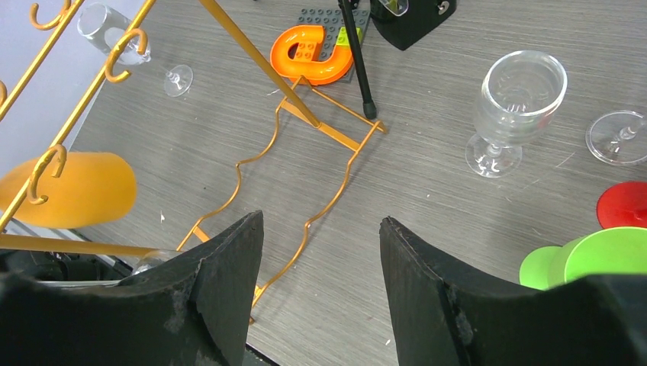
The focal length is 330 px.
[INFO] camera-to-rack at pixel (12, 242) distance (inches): 9.5
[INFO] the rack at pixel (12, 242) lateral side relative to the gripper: left
